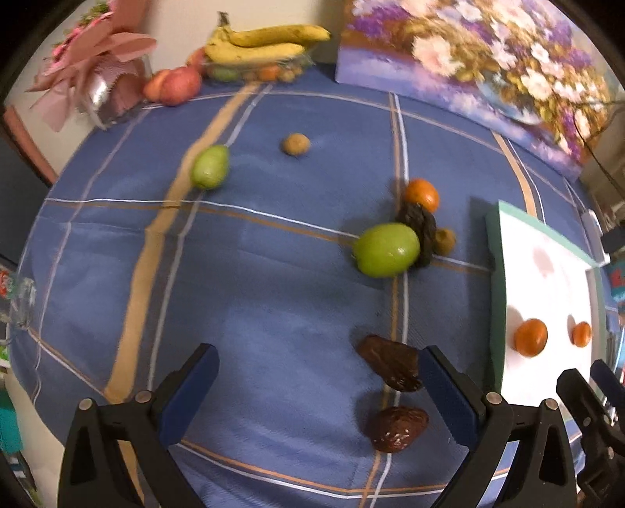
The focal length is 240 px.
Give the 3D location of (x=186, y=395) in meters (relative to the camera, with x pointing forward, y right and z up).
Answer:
(0.071, -0.048, -0.044)

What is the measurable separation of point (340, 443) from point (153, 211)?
10.93 inches

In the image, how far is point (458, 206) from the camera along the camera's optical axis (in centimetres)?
22.0

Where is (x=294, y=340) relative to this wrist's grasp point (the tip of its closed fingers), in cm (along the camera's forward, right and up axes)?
(4.3, -1.5, -1.4)

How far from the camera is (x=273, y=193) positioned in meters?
0.214

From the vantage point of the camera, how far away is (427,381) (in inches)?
3.69

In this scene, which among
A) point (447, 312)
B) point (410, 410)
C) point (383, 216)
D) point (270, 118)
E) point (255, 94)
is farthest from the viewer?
point (255, 94)

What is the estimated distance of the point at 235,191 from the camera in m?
0.215

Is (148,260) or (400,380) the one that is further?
(148,260)

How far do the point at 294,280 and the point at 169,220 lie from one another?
5.59 inches

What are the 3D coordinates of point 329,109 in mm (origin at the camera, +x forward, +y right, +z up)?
(265, 19, 221)

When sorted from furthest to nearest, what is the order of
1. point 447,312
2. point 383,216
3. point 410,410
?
1. point 383,216
2. point 447,312
3. point 410,410

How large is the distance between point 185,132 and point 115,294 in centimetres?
22.7

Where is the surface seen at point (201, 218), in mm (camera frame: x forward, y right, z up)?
(204, -108, 53)

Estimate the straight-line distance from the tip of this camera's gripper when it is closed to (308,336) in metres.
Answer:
0.046

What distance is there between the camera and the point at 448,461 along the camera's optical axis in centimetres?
13.7

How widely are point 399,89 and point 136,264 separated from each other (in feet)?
1.443

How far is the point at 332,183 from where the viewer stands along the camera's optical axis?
22.1cm

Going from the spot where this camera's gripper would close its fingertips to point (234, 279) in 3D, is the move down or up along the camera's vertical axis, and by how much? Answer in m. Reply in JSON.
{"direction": "up", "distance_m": 0.030}

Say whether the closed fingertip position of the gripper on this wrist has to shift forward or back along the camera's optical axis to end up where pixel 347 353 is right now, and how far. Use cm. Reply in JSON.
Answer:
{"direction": "forward", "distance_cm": 4.1}

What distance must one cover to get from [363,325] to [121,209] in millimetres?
292

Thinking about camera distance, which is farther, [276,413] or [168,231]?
[168,231]

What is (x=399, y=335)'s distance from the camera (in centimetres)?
17.7

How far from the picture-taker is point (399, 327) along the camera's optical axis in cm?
17.9

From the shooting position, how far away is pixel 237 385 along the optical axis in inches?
6.25

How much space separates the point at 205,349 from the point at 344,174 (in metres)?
0.203
